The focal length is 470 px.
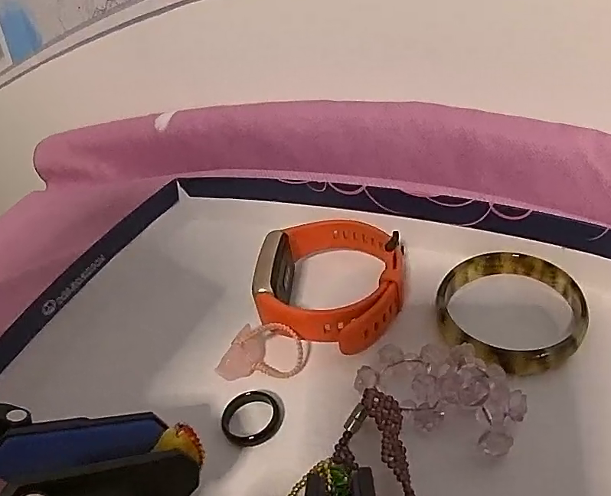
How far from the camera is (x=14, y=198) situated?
764 millimetres

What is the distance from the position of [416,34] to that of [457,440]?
224mm

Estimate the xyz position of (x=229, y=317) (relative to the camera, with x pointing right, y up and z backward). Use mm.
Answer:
(-34, -30, -207)

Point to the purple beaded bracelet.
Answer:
(393, 454)

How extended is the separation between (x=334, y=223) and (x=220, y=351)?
78mm

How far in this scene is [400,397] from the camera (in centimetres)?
14.6

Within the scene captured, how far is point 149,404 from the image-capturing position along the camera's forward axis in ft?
0.577

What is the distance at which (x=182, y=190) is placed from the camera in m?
0.288

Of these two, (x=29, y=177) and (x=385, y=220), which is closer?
(x=385, y=220)

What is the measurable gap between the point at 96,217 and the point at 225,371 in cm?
21.9

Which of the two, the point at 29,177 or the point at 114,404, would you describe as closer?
the point at 114,404

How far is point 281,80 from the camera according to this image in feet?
1.071

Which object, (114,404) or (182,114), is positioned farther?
(182,114)

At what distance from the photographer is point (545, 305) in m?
0.172

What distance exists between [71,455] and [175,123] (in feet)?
1.036

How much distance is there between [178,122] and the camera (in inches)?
14.95

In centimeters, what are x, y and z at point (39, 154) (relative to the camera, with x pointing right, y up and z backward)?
(-33.3, 13.9, -52.4)

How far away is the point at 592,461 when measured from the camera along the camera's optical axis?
0.115m
